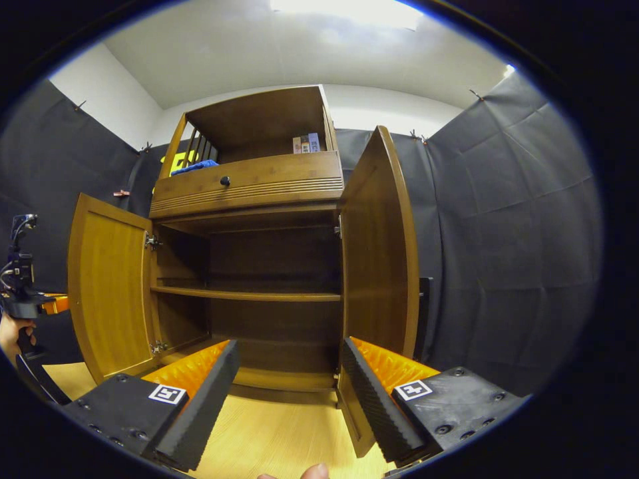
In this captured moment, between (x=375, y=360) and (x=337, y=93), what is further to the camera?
(x=337, y=93)

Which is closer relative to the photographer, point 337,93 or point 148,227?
point 148,227

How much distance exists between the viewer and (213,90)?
1459 mm

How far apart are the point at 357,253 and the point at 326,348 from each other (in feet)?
1.947

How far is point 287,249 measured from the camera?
0.800 m

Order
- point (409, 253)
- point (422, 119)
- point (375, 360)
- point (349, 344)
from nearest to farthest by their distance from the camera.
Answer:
point (375, 360), point (349, 344), point (409, 253), point (422, 119)

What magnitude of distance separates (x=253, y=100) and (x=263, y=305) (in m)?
0.921

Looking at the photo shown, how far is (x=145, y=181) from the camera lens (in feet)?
3.047

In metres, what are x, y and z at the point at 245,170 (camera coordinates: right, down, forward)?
(-0.185, -0.203, 0.498)

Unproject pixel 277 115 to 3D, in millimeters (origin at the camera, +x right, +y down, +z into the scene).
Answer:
(-153, -591, 740)

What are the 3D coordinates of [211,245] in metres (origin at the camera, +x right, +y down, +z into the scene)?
(-0.448, 0.029, 0.805)

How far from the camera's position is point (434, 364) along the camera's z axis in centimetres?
83.9

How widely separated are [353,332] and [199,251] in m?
0.664

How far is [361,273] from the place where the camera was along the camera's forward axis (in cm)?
30.3

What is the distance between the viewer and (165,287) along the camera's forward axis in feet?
1.560

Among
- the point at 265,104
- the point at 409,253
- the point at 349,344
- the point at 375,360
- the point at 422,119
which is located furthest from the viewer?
the point at 422,119

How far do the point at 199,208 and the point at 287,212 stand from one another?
233 mm

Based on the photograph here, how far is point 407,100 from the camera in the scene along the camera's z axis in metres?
1.517

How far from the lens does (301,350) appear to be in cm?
70.3

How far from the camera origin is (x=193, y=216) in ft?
1.602

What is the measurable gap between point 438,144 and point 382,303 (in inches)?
49.95

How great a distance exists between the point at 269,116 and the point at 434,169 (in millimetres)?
952
